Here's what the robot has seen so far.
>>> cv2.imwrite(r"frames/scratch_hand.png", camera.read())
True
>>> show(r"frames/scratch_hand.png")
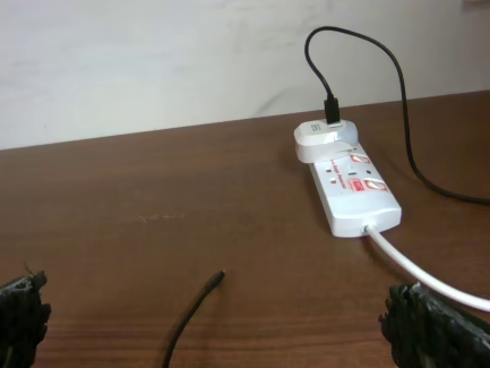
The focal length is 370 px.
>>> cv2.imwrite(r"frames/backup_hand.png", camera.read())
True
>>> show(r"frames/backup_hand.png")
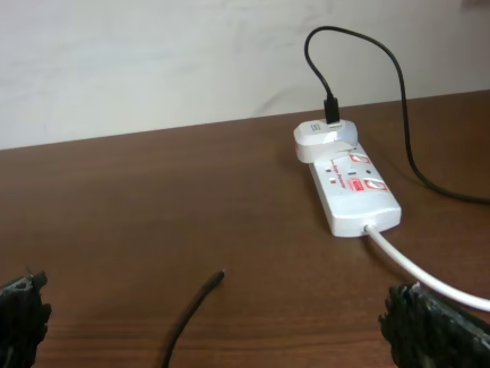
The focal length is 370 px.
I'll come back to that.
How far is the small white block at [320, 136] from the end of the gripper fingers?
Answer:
35 cm
